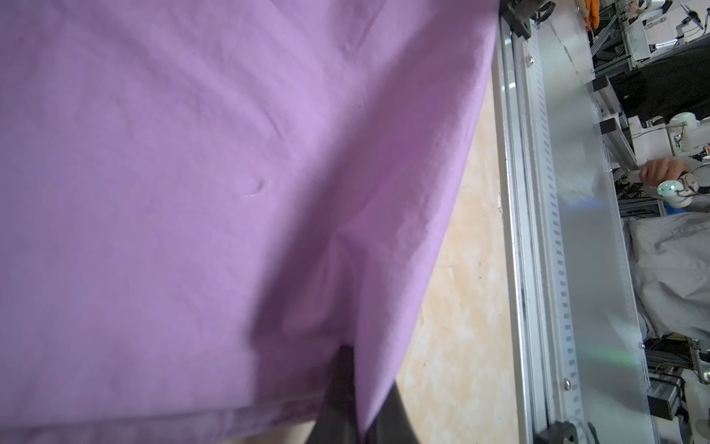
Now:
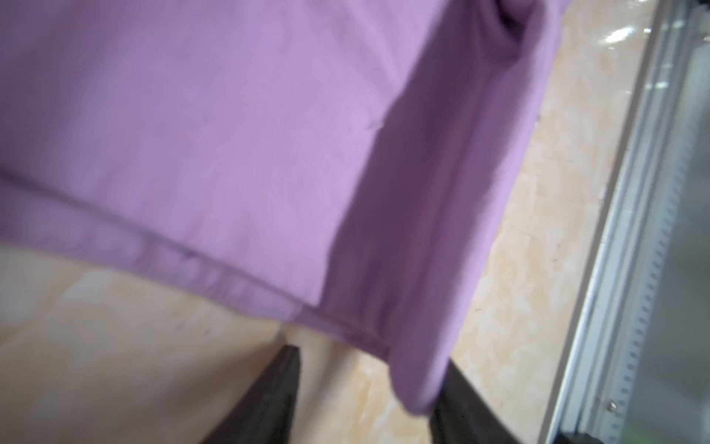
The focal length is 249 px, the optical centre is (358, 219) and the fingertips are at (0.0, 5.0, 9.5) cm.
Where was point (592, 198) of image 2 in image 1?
[493, 209]
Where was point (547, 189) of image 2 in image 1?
[454, 219]
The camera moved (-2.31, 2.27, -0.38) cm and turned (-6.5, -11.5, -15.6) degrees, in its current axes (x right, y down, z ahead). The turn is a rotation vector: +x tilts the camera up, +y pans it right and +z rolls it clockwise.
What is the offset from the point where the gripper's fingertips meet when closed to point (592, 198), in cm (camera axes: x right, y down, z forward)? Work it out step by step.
Match in image 1: (493, 209)
Lens distortion: small
Corrected for the turn = (493, 209) rotated by (6.5, 11.5, 15.6) degrees = (568, 227)
Parallax in y = 227 - 198 = 29 px
Pixels from centre = 227 - 219 = 8 px
Depth = (focal length × move down - pixels from centre × move ahead) / parallax = (249 × 2.27 - 8 × (-0.38)) / 29 = (565.23 - (-3.04)) / 29 = 568.27 / 29 = 19.6 cm
Right of the camera ≈ 18.5 cm
Down from the camera ≈ -1.5 cm
From the fingertips = (right, down, depth) - fingertips = (18.5, -1.5, 19.6) - (0.0, 5.0, 9.5) = (18.5, -6.5, 10.1) cm
Between the fingers? no
